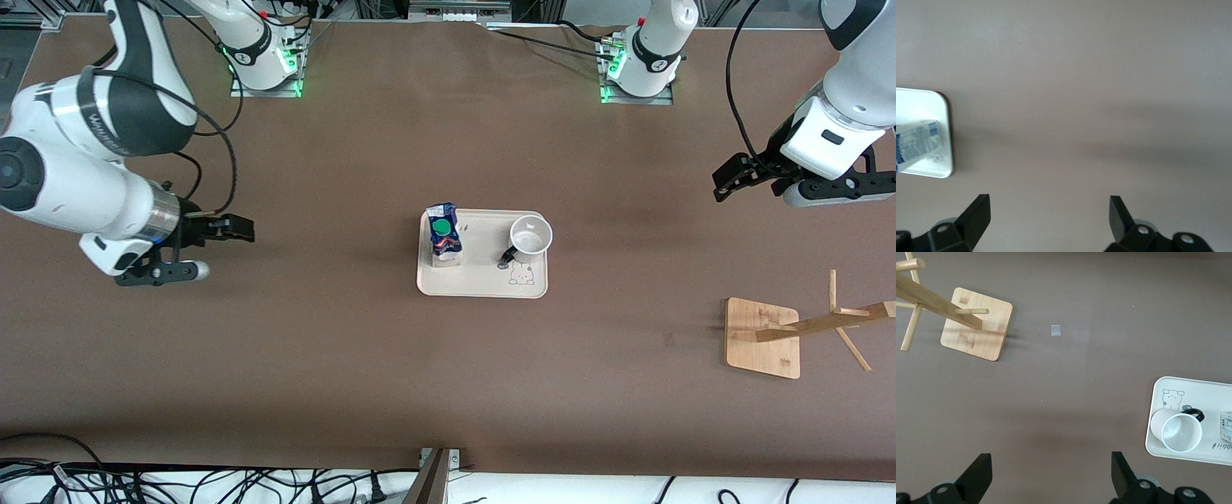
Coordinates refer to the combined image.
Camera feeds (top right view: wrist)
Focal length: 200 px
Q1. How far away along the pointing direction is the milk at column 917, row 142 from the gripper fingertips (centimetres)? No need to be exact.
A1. 28 centimeters

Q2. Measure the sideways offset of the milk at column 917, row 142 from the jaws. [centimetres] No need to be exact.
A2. 31 centimeters to the left

